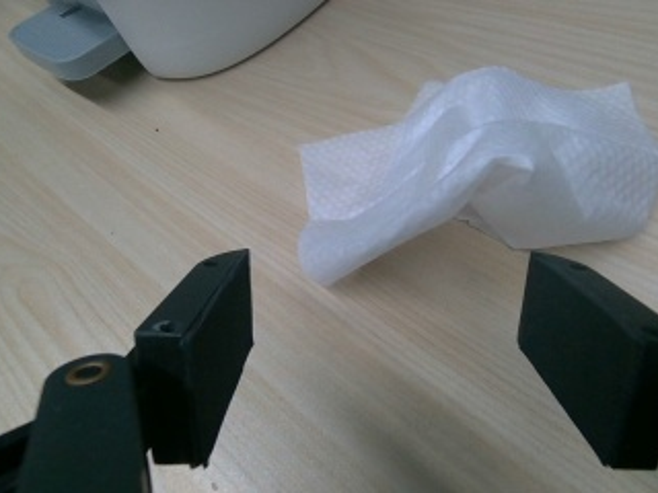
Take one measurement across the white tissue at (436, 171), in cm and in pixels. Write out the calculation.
Actual size ~ 13.3 cm
Endpoints: (306, 192), (652, 138)
Apparent size = sqrt((652 - 306)**2 + (192 - 138)**2) = 350 px
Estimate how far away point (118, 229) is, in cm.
18.9
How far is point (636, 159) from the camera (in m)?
0.146
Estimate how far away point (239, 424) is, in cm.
13.7
